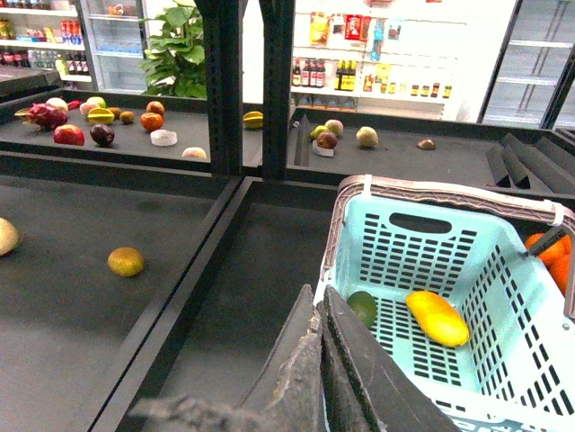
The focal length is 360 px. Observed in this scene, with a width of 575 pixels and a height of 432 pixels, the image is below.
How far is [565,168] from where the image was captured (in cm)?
131.2

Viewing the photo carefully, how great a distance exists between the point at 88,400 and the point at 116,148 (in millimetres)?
1106

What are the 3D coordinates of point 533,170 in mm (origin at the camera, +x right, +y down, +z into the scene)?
(915, -189, 1320)

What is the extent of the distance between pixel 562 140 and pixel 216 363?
5.248 feet

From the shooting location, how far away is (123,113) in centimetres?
162.6

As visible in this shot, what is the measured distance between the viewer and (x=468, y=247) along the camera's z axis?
0.627 m

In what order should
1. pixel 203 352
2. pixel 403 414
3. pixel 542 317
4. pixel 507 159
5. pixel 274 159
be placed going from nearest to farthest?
pixel 403 414 < pixel 542 317 < pixel 203 352 < pixel 274 159 < pixel 507 159

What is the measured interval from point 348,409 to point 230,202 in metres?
0.854

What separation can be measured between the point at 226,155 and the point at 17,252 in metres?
0.538

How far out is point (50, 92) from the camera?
1759 millimetres

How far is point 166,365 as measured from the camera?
0.529m

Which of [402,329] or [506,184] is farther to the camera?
[506,184]

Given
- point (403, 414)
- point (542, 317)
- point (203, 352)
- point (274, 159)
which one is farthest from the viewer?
point (274, 159)

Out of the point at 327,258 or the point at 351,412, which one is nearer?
the point at 351,412

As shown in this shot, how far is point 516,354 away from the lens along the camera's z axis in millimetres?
463

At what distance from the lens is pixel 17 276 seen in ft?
2.364

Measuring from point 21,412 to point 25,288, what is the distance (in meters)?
0.290

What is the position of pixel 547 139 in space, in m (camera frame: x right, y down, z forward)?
(1.108, -0.346, 1.510)

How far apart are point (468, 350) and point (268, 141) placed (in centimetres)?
67.3

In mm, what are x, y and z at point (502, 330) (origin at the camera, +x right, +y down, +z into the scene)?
(307, 155, 505)

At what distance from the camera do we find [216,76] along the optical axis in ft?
2.899

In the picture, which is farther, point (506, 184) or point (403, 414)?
point (506, 184)

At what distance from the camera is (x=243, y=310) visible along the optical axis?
655mm
